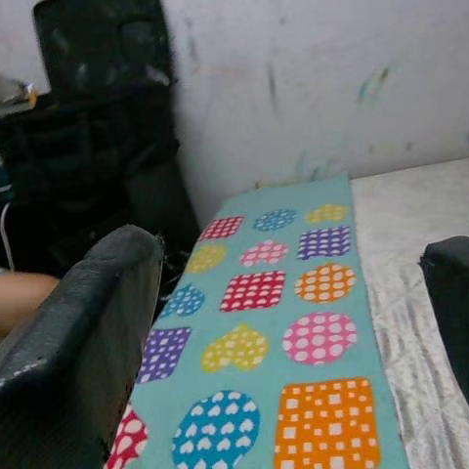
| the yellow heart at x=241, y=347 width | 116 mm. |
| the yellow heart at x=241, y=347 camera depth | 704 mm. |
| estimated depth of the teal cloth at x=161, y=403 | 633 mm. |
